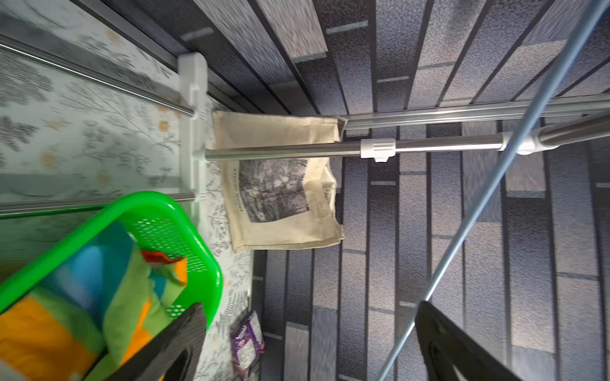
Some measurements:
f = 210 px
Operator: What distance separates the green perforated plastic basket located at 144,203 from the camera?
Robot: around 28.5 cm
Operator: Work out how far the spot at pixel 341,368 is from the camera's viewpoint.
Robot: around 65.7 cm
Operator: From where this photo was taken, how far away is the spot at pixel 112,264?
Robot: around 24.8 cm
